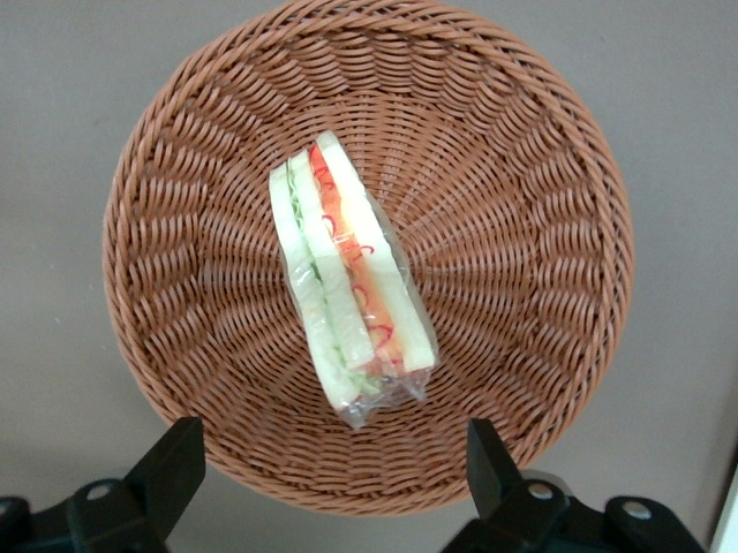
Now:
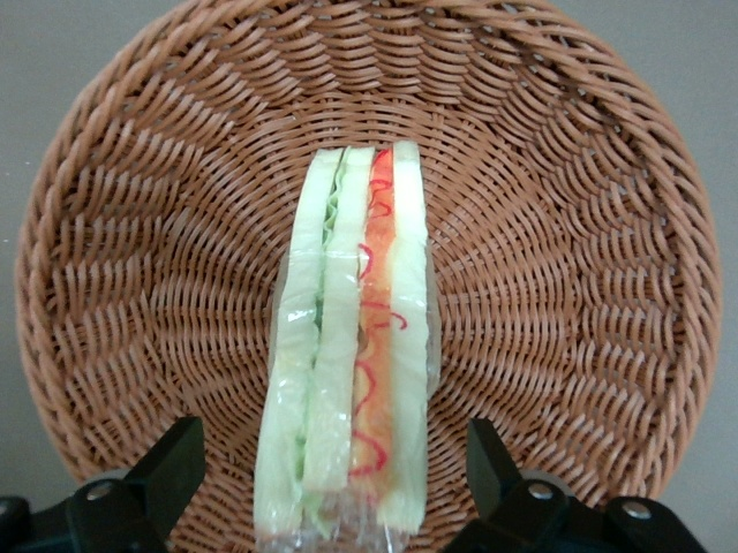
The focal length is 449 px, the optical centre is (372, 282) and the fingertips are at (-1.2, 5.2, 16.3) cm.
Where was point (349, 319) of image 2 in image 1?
[336, 263]
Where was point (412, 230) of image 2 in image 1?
[350, 189]
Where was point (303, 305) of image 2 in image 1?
[303, 271]
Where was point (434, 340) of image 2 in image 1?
[396, 249]
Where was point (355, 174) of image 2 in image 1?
[301, 173]
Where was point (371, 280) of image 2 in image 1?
[339, 234]
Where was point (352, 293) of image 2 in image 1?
[330, 247]
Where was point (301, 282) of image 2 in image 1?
[296, 259]
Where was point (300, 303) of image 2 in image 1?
[301, 271]
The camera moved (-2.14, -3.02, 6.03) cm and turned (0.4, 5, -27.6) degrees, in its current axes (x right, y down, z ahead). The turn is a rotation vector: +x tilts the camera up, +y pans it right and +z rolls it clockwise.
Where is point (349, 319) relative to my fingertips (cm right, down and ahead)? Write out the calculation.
Same point in image 1: (336, 263)
Lens distortion: small
With the camera's turn undone = (336, 263) rotated by (-0.4, -5, 27.6) degrees = (310, 242)
Shift in y = 242 - 319 = -77 px
Pixels from centre = 242 - 282 = -40 px
Depth = (focal length · move down - pixels from centre · move ahead) / shift = (449 · (-3.02) - (-40) · 6.03) / (-77) = (-1355.98 - (-241.2)) / (-77) = -1114.78 / (-77) = 14.5 cm
Right of the camera = (x - centre x) · depth / focal length = (349 - 372) · 14.5 / 449 = -0.7 cm
Down from the camera = (y - centre y) · depth / focal length = (319 - 282) · 14.5 / 449 = 1.2 cm
Offset = (right, down, depth) - fingertips = (-0.7, 1.2, 14.5) - (-1.2, 5.2, 16.3) = (0.5, -4.0, -1.8) cm
If I closed now, would that point be between the fingertips? no
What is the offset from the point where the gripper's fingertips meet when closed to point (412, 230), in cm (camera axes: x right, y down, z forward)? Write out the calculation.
Same point in image 1: (350, 189)
Lens distortion: small
With the camera's turn undone = (350, 189) rotated by (-0.4, -5, 27.6) degrees = (357, 183)
Shift in x = 357 - 412 = -55 px
Pixels from centre = 357 - 372 = -15 px
Depth = (focal length · move right - pixels from centre · move ahead) / shift = (449 · (-2.14) - (-15) · 6.03) / (-55) = (-960.86 - (-90.45)) / (-55) = -870.41 / (-55) = 15.8 cm
Right of the camera = (x - centre x) · depth / focal length = (412 - 372) · 15.8 / 449 = 1.4 cm
Down from the camera = (y - centre y) · depth / focal length = (230 - 282) · 15.8 / 449 = -1.8 cm
Offset = (right, down, depth) - fingertips = (1.4, -1.8, 15.8) - (-1.2, 5.2, 16.3) = (2.6, -7.0, -0.5) cm
If I closed now, would that point be between the fingertips? no
